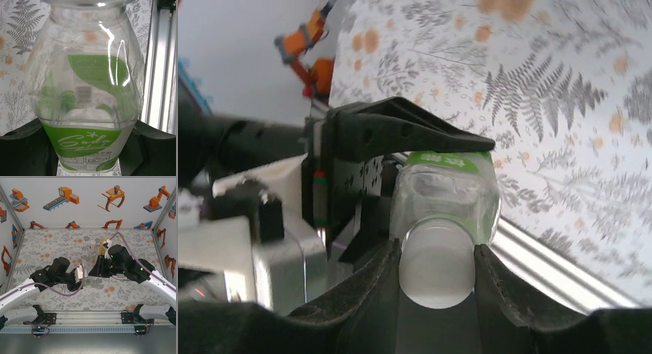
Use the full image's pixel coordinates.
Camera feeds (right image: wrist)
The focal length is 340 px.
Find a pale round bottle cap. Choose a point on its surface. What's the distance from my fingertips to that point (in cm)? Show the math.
Where the fingertips would meet: pixel (438, 248), depth ≈ 14.9 cm
Pale round bottle cap: pixel (436, 258), depth ≈ 13.5 cm
Ahead = object depth - fingertip depth = 13.5 - 14.9 = -1.4 cm
Right of the fingertips ≈ 0.0 cm
Down from the fingertips ≈ 0.2 cm
Distance = √(ahead² + right² + down²) = √((-1.4)² + 0.0² + 0.2²) = 1.4 cm
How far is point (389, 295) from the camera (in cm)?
10.9
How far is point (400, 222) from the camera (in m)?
0.17
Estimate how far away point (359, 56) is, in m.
0.62
